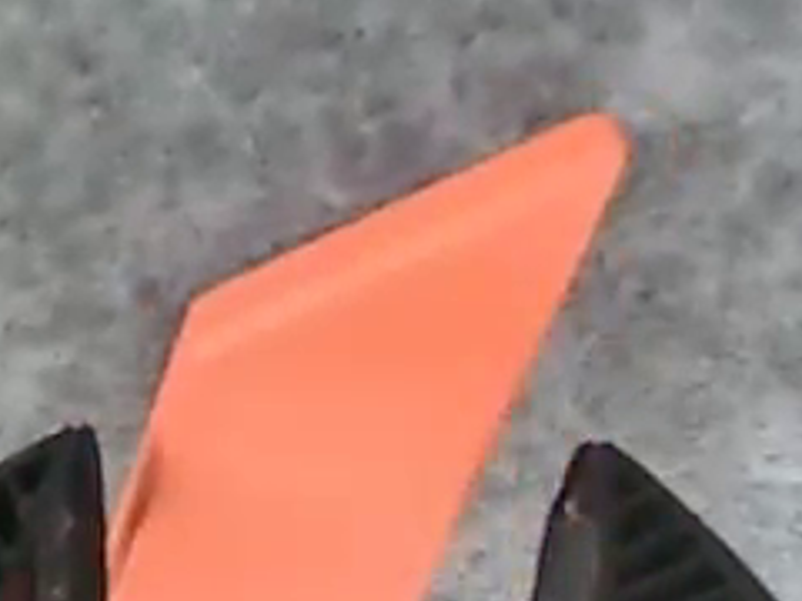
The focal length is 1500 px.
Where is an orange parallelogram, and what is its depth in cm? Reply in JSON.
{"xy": [342, 382], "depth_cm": 11.9}
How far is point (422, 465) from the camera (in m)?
0.122
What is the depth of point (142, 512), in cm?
12.2
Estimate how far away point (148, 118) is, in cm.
11.8
